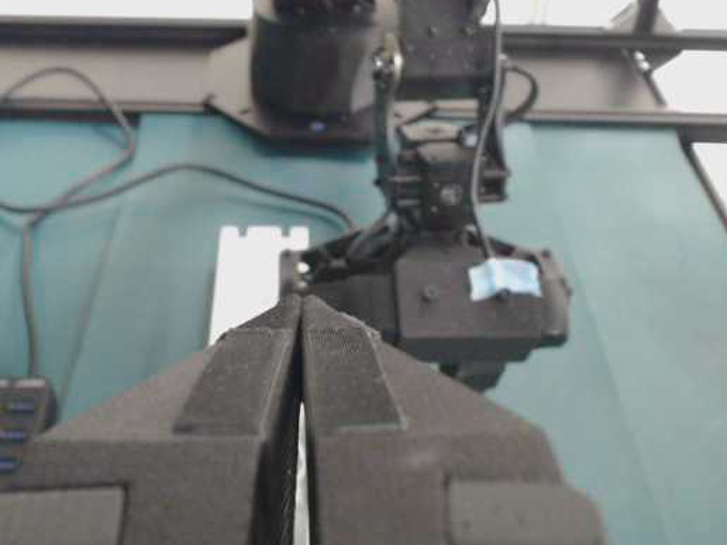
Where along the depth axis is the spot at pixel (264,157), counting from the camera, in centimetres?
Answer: approximately 72.4 cm
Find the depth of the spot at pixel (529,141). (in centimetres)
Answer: approximately 76.9 cm
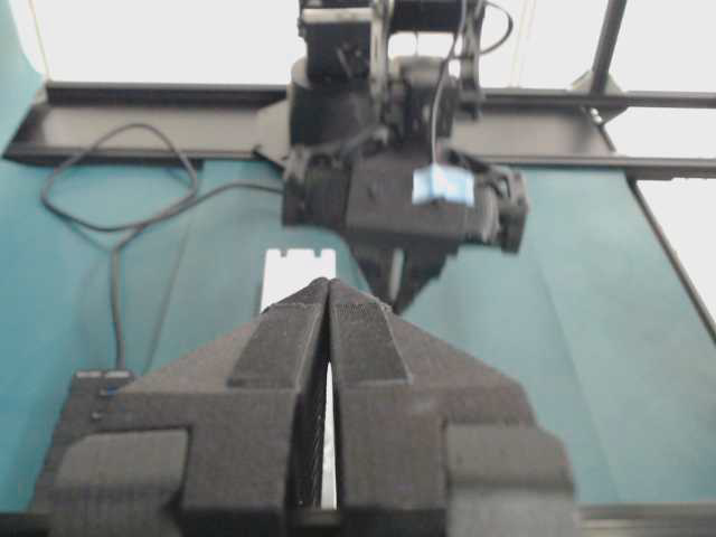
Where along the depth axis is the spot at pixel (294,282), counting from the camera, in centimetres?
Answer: approximately 61.0 cm
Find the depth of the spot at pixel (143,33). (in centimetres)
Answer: approximately 120.3 cm
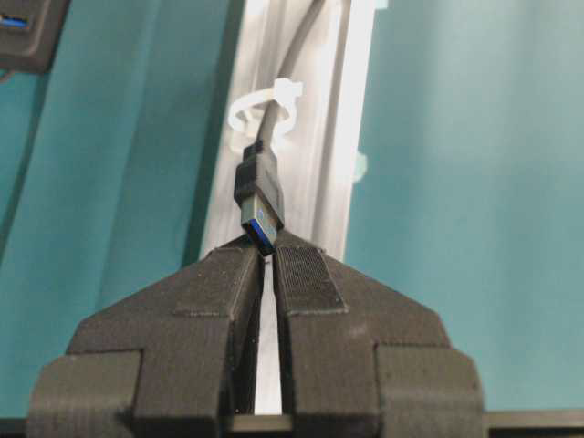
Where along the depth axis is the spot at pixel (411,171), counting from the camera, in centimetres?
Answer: approximately 28.6 cm
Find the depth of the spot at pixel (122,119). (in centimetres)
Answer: approximately 27.9 cm
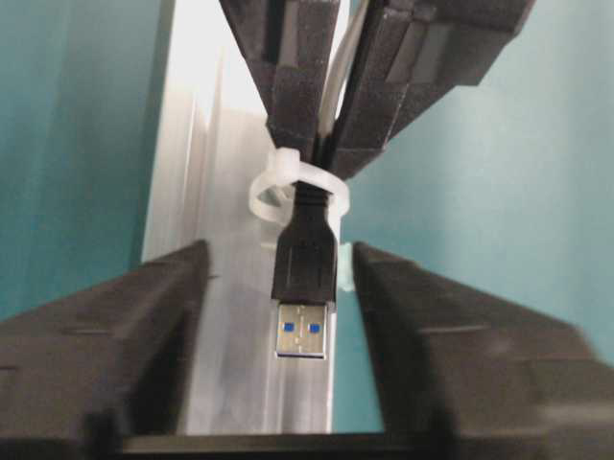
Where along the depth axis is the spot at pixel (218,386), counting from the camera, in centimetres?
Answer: approximately 18.0 cm
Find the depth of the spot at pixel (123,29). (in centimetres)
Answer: approximately 23.3 cm
